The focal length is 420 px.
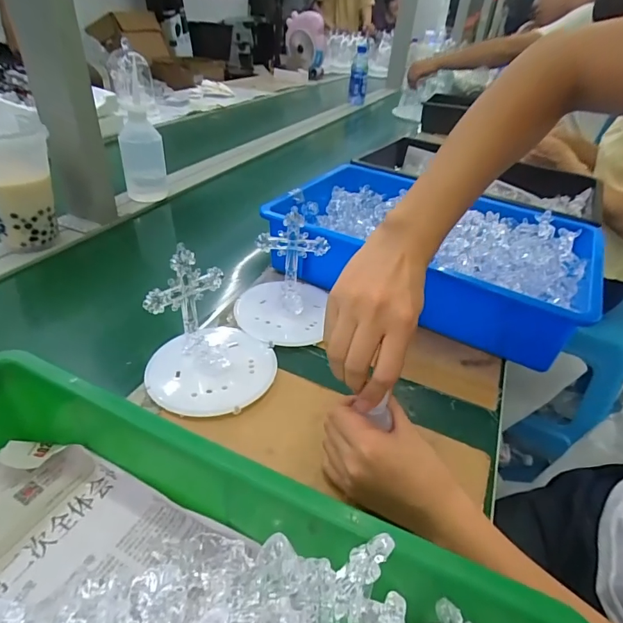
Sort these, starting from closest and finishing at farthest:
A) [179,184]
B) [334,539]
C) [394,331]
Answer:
[334,539]
[394,331]
[179,184]

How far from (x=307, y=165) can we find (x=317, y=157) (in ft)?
0.225

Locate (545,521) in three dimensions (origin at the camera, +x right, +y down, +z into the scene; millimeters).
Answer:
(255, 228, 458)

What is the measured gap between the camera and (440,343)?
0.508 meters

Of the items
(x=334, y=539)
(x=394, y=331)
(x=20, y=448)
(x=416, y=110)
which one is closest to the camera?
(x=334, y=539)

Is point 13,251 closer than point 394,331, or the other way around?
point 394,331

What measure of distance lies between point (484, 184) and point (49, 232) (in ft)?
1.937

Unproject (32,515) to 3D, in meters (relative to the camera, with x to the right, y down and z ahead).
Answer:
(-0.201, 0.147, 0.304)

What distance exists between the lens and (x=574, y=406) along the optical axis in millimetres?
1156

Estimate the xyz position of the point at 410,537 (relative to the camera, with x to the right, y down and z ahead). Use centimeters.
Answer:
(5.4, 12.2, 22.8)

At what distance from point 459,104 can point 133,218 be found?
3.800 ft

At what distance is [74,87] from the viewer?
23.14 inches

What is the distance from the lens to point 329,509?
23.5 cm

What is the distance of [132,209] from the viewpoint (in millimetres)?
758

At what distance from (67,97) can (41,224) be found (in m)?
0.181

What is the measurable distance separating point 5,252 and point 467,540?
26.44 inches

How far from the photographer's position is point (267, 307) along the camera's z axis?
0.515m

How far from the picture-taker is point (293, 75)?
218.1cm

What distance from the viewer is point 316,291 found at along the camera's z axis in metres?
0.550

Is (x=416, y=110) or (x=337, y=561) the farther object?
(x=416, y=110)

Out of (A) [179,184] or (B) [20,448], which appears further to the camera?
(A) [179,184]

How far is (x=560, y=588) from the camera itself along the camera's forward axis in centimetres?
27.2

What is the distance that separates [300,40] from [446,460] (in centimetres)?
243.4
